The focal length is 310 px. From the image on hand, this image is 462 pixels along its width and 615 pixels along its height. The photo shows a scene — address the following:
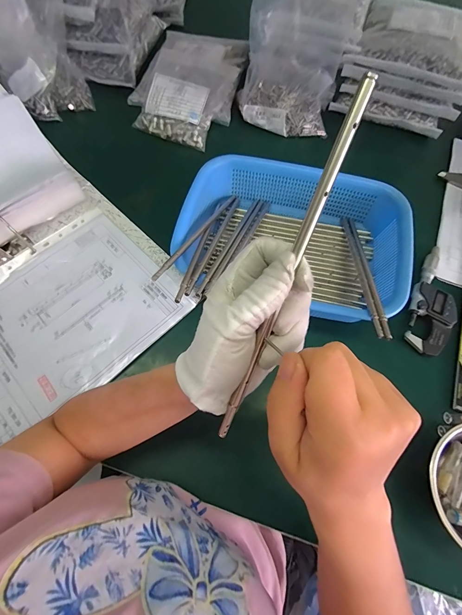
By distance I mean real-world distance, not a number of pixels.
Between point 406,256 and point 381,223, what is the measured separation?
8.5cm

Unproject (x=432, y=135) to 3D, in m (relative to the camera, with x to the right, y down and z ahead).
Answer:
(0.345, -0.295, 0.523)

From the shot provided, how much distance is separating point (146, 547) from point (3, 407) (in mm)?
254

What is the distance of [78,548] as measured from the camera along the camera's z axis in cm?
19.6

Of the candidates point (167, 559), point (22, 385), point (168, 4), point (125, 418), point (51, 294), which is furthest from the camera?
point (168, 4)

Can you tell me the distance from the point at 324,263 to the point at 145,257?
0.852 ft

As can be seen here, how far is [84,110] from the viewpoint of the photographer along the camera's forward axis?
1.834 ft

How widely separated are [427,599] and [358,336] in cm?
50.8

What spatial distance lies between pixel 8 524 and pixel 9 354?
0.240 metres

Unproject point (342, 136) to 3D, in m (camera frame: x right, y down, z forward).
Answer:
(0.057, -0.088, 0.158)

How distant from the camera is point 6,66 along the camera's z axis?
502 millimetres

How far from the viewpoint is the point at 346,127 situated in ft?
0.510

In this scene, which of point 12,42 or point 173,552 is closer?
point 173,552

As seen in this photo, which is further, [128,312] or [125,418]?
[128,312]

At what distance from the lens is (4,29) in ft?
1.584

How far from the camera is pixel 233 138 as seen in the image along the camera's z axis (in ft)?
1.852

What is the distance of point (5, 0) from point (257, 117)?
42.3 centimetres

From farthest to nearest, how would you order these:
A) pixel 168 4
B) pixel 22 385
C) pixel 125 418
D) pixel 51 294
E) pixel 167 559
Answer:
pixel 168 4, pixel 51 294, pixel 22 385, pixel 125 418, pixel 167 559

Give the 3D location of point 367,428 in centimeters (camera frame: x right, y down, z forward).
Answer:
(6.3, 5.6, 14.0)

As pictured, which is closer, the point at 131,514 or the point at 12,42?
the point at 131,514

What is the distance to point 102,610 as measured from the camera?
0.177 m

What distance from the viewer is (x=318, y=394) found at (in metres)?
0.142

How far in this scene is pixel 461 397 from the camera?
0.368 metres
